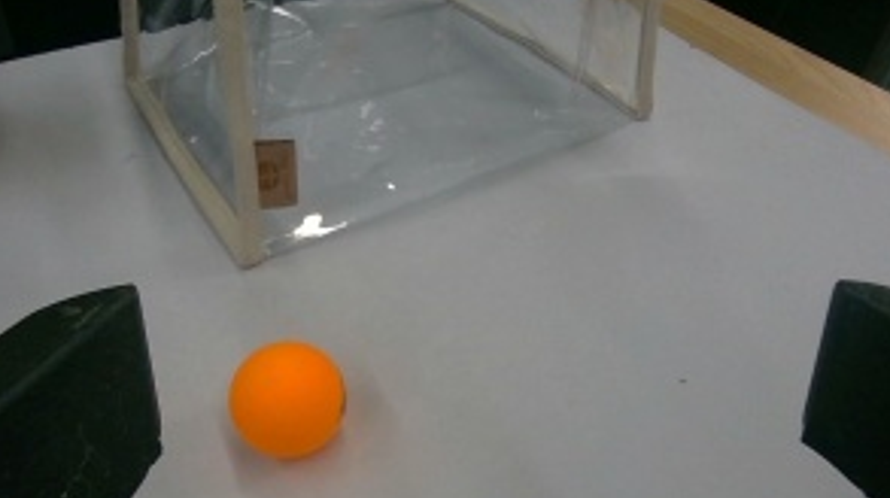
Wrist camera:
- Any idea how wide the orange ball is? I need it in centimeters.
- 3.8 centimeters
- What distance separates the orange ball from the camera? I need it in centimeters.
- 21.4 centimeters
